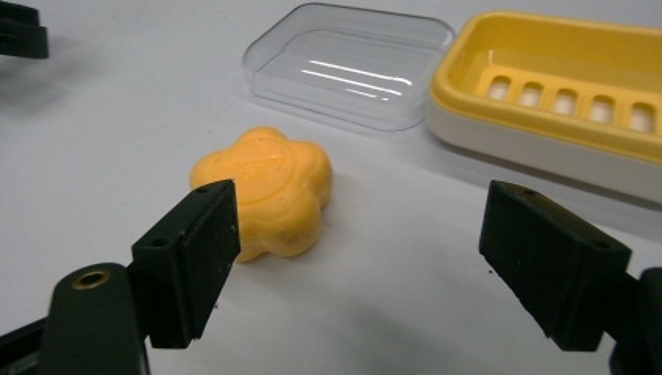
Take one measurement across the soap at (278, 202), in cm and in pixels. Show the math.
True span ~ 6.1 cm
Edge pixels: (237, 138), (308, 249)
Apparent span = sqrt((308 - 237)**2 + (249 - 138)**2) = 132 px
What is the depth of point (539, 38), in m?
0.193
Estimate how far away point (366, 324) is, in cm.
13.3
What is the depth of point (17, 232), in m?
0.183
